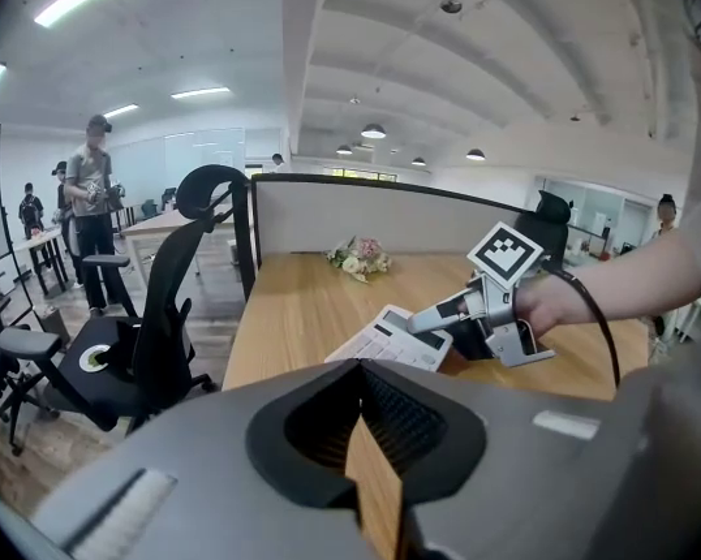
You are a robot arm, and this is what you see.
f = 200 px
The point at [451, 210] has a depth from the camera of 29 in.
The point at [282, 229] is more remote from the camera than the calculator located at [392, 332] by 13 in.
Between the point at [224, 283] and the point at [300, 280], the one that lies farther from the camera is the point at [224, 283].
The point at [300, 280] and the calculator located at [392, 332] are 11 in apart.
